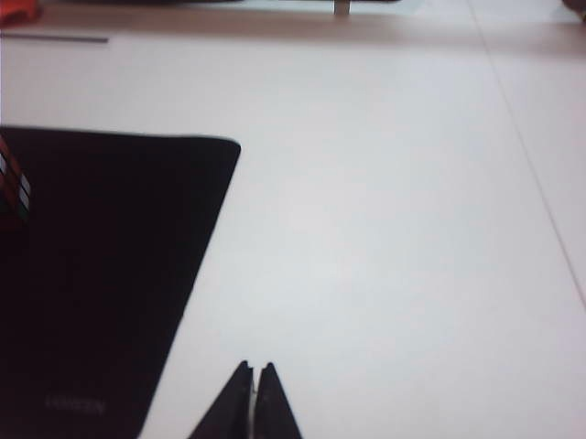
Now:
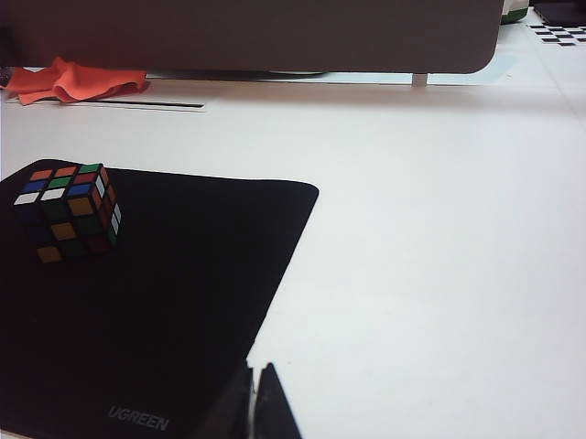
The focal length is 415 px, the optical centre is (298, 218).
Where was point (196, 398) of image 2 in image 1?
[129, 379]
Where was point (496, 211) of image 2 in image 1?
[406, 165]
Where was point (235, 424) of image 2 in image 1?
on the gripper
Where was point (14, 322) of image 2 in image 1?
out of view
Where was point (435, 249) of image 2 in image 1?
[350, 208]
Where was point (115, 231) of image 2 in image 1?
[26, 206]
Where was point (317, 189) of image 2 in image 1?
[238, 146]
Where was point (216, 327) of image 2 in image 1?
[143, 307]
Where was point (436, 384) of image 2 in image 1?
[345, 341]
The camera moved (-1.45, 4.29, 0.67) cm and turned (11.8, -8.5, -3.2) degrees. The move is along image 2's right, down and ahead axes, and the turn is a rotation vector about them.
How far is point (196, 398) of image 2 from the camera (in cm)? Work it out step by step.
In image 1: (129, 379)
Lens distortion: small
With the camera's turn undone = (129, 379) rotated by (-11.8, 8.5, 3.2) degrees = (172, 467)
Shift in y = 467 - 398 = 69 px
Pixels from centre = 467 - 218 = 249 px
Depth = (focal length * move down - pixels from centre * move ahead) / shift = (415 * 4.29 - 249 * 0.67) / 69 = (1780.35 - 166.83) / 69 = 1613.52 / 69 = 23.4 cm
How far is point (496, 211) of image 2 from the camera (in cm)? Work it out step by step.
In image 1: (406, 165)
Lens distortion: small
With the camera's turn undone = (406, 165) rotated by (-11.8, 8.5, 3.2) degrees = (475, 259)
Shift in y = 259 - 211 = 48 px
Pixels from centre = 259 - 218 = 41 px
Depth = (focal length * move down - pixels from centre * move ahead) / shift = (415 * 4.29 - 41 * 0.67) / 48 = (1780.35 - 27.47) / 48 = 1752.88 / 48 = 36.5 cm
